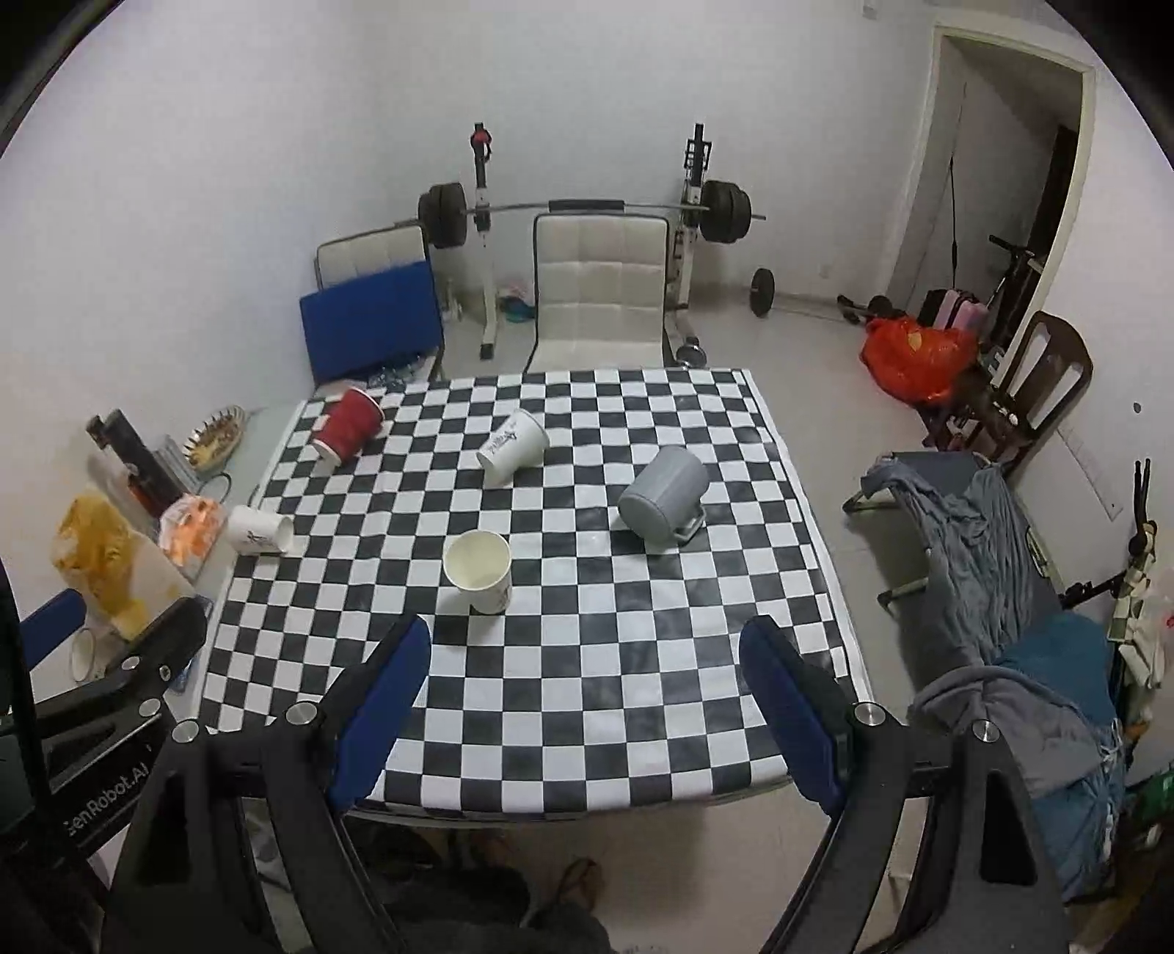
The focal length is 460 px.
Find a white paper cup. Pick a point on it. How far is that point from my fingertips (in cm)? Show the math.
Where the fingertips would meet: at (588, 619), depth ≈ 12.9 cm
White paper cup: at (478, 558), depth ≈ 47.5 cm
Forward = object depth − fingertip depth = 47.5 − 12.9 = 34.6 cm
Right of the fingertips ≈ -11.4 cm
Down from the fingertips ≈ 3.2 cm
Straight-line distance = √(forward² + right² + down²) = √(34.6² + (-11.4)² + 3.2²) = 36.6 cm
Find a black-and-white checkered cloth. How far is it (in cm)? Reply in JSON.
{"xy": [605, 693], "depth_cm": 45.8}
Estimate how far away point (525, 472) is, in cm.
64.8
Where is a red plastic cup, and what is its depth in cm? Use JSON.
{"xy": [352, 422], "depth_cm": 64.3}
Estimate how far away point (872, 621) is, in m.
1.211
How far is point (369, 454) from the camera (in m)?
0.671
